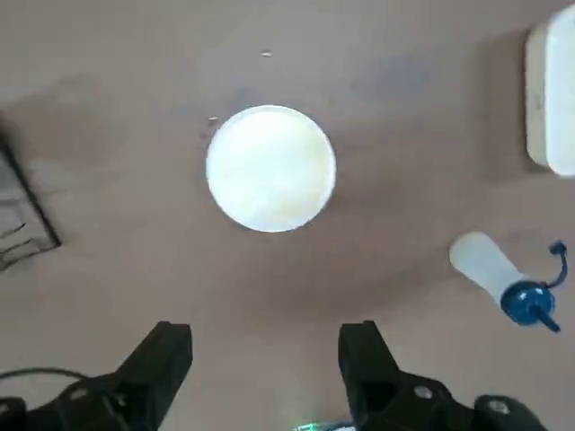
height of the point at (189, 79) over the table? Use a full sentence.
Measured up from the table, the point at (189, 79) is at 0.0 inches.
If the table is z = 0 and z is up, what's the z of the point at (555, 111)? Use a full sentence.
Relative to the table, the height of the point at (555, 111) is 2.4 inches.
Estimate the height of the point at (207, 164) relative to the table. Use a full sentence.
The point at (207, 164) is 0.8 inches above the table.
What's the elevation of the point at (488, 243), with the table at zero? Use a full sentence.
The point at (488, 243) is 0.8 inches above the table.
